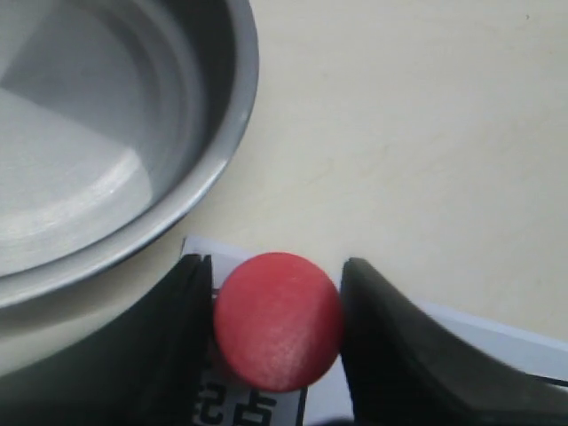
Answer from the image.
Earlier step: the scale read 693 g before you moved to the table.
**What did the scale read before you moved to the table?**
The scale read 693 g.

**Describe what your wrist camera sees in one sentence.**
My dark gripper fingers are around a round red object near a flat piece with dark markings, beside a shiny grey bowl or pan on a pale surface.

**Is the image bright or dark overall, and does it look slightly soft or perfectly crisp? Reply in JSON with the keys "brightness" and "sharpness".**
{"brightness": "bright", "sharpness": "slightly soft"}

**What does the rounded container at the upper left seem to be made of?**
It seems to be made of shiny grey metal.

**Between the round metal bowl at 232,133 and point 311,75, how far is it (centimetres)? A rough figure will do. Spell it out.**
nine centimetres

